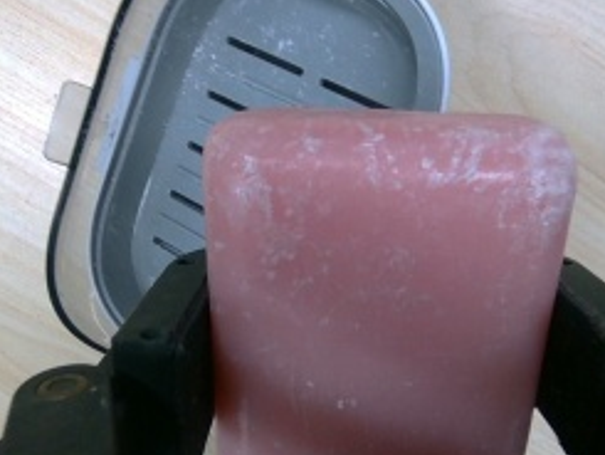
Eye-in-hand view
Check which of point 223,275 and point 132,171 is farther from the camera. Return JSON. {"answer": "point 132,171"}
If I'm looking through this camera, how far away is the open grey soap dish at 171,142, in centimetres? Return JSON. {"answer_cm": 17.1}
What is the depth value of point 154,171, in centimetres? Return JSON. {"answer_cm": 17.3}
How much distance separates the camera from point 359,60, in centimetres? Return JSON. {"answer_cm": 16.2}
